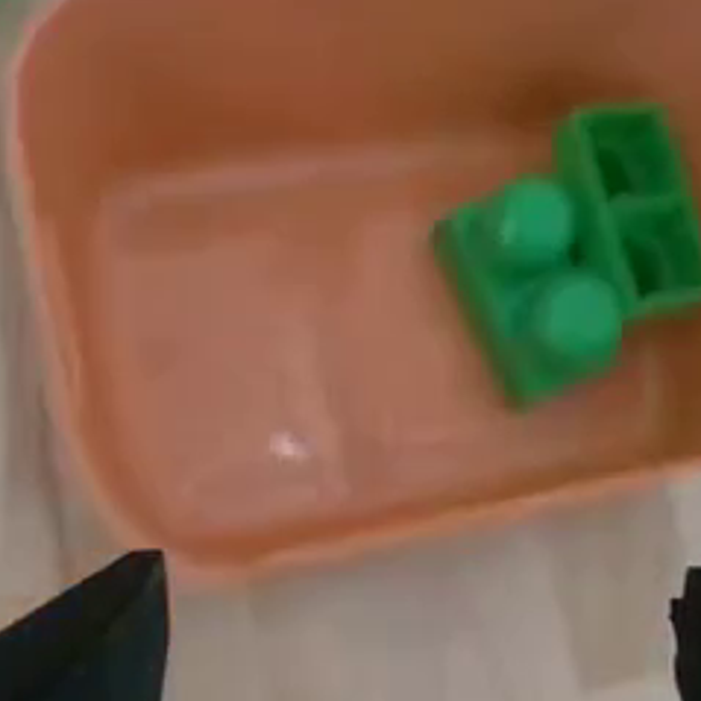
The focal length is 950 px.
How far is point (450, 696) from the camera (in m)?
0.274
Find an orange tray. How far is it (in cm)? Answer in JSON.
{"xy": [268, 107], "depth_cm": 27.3}
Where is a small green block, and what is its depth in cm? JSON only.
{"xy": [541, 306], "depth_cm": 26.7}
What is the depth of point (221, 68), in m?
0.253
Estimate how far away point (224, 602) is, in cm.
26.6
